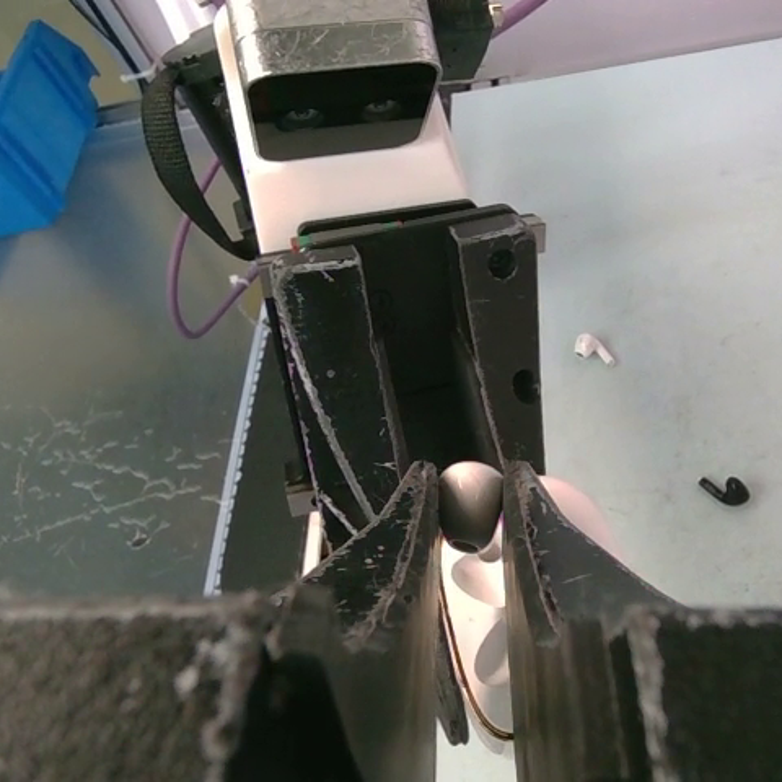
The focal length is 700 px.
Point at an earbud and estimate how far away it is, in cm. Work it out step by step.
Location: (471, 481)
Edges: (470, 461), (470, 551)
Apparent span = 551 - 461 = 90 px
Actual span ~ 1.8 cm
Depth = focal length * actual span / apparent span = 700 * 1.8 / 90 = 14.0 cm
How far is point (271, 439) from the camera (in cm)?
52.5
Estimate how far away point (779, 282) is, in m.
0.52
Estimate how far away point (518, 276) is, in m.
0.18
